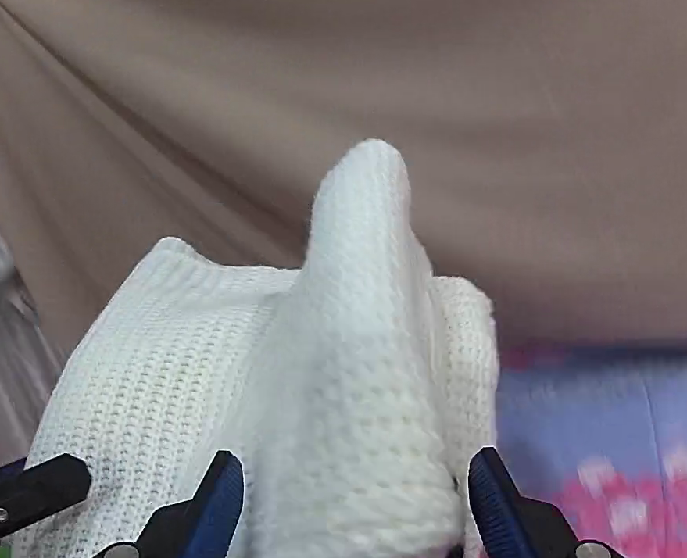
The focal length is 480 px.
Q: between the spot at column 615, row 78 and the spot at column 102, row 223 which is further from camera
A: The spot at column 102, row 223, it's more distant.
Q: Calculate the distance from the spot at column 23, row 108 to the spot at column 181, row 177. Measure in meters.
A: 0.290 metres or so.
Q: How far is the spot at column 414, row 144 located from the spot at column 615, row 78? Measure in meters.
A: Approximately 0.193 metres.
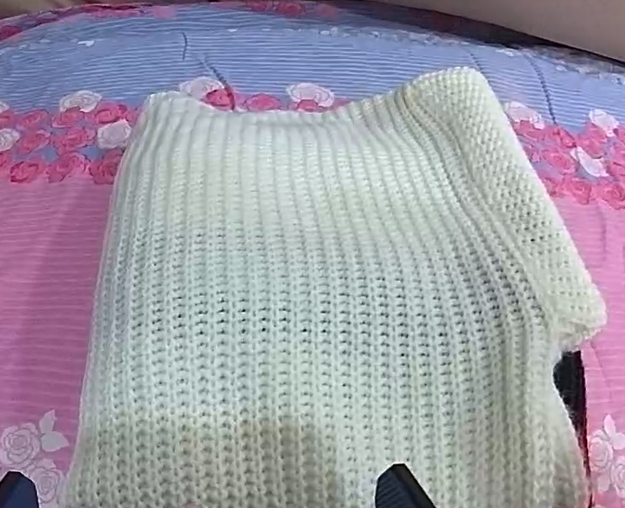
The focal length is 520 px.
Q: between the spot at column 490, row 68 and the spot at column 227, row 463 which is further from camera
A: The spot at column 490, row 68, it's more distant.
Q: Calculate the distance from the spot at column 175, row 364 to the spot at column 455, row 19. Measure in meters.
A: 0.542 metres or so.
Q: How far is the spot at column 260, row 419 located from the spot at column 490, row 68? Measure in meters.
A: Approximately 0.427 metres.
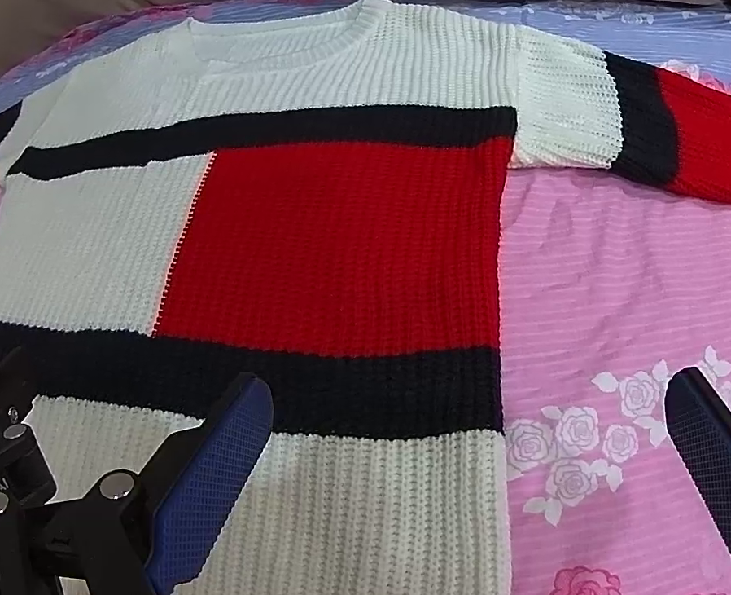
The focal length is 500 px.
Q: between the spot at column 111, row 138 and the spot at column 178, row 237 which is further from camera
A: The spot at column 111, row 138, it's more distant.
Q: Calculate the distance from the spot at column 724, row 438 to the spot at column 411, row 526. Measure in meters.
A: 0.164 metres or so.
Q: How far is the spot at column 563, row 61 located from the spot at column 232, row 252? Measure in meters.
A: Approximately 0.310 metres.
